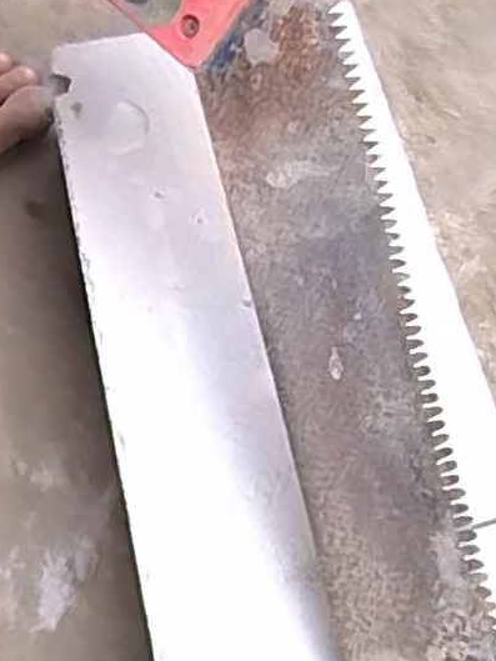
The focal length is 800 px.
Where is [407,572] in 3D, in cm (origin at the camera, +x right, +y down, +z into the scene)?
(7.0, 10.4, 36.7)

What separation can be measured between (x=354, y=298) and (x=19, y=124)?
0.30 metres

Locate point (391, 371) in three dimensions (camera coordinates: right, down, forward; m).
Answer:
(0.063, 0.017, 0.357)

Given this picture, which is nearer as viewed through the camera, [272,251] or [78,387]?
[272,251]

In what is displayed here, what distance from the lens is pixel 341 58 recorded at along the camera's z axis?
0.34 meters

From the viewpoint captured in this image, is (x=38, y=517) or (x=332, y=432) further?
(x=38, y=517)

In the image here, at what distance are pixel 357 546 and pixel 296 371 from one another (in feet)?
0.27

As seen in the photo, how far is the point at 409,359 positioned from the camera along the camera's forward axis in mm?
354

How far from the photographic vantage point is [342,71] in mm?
346

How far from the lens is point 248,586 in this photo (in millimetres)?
408

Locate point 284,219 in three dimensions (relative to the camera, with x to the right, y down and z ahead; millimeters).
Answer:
(17, -52, 366)

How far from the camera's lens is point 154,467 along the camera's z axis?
421 millimetres

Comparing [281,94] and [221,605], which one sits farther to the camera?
[221,605]

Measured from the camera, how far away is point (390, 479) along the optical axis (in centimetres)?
36.5

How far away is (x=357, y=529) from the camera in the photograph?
37.4cm

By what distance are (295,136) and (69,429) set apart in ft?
0.85

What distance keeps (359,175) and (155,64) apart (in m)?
0.19

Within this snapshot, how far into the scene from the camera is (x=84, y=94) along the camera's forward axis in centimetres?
47.1

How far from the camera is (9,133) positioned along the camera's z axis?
53.6cm

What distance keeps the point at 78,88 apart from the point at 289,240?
0.19 meters

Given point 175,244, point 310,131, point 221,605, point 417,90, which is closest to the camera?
point 310,131

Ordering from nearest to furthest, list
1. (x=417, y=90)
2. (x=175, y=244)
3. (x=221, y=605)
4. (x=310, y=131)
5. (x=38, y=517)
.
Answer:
(x=310, y=131), (x=221, y=605), (x=175, y=244), (x=38, y=517), (x=417, y=90)

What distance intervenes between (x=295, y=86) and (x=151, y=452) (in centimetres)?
19.7
